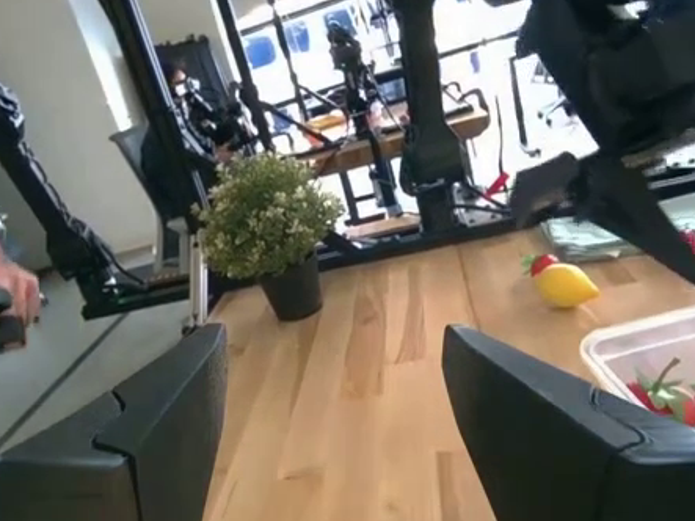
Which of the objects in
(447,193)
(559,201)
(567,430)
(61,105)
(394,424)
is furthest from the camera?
(61,105)

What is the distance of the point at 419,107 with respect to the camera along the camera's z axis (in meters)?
0.678

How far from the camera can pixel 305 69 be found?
14.594ft

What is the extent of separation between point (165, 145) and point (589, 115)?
58.8cm

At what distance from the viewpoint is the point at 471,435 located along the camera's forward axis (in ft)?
0.315

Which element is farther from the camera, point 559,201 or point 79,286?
point 79,286

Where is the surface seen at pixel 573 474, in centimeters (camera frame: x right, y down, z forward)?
(2.9, 2.8, 6.9)

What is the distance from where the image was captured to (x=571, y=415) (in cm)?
7.0

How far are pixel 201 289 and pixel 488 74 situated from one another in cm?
410.3

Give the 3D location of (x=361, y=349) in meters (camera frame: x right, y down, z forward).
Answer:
(0.014, 0.097, 0.565)

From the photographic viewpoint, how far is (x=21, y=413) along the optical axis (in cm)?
249.1

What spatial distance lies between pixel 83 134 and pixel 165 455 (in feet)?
15.272

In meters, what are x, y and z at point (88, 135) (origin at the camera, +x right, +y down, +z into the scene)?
(-2.156, -1.040, 4.044)

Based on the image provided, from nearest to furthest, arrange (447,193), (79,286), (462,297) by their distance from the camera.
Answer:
(462,297), (447,193), (79,286)

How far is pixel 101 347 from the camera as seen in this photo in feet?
9.988

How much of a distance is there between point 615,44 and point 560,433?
1.025 feet

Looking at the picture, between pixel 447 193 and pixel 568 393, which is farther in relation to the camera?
pixel 447 193

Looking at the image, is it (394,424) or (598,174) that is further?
(394,424)

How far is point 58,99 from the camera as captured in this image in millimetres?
3939

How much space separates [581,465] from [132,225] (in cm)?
471.9

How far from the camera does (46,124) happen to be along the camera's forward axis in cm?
401.2

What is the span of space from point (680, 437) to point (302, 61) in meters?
4.722

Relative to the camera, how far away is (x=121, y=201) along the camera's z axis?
14.010 feet
